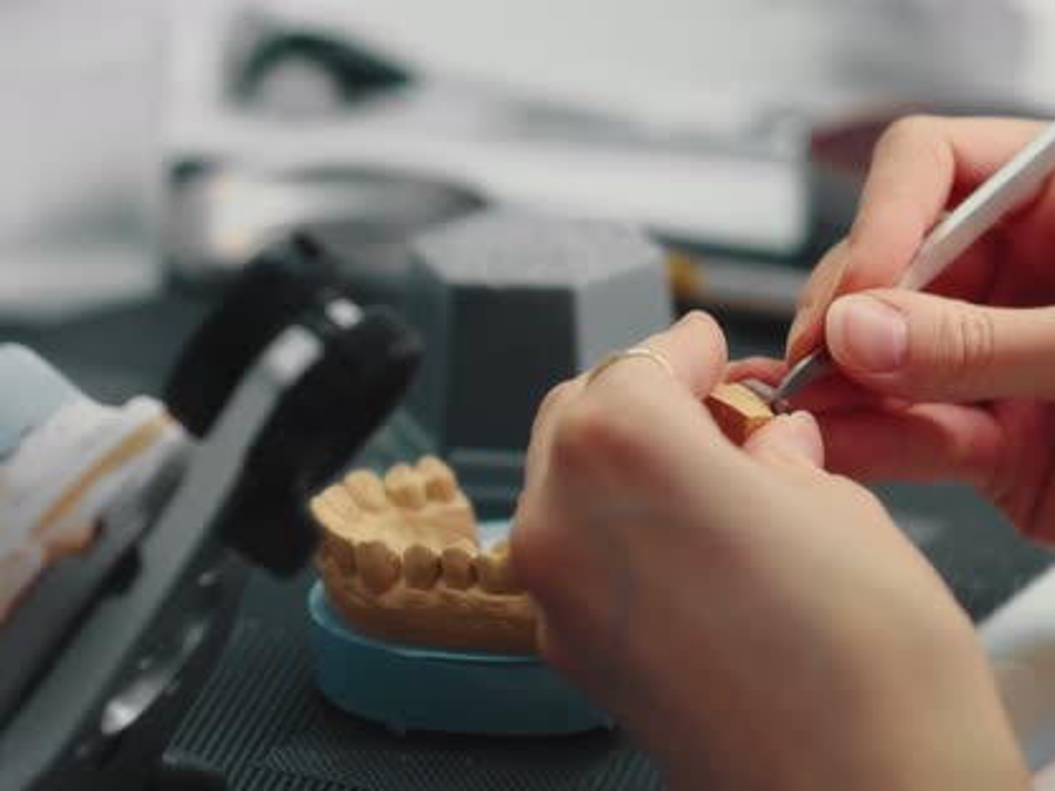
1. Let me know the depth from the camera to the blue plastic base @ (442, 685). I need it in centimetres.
66.3 cm
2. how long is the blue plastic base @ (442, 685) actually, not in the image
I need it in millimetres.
70 mm
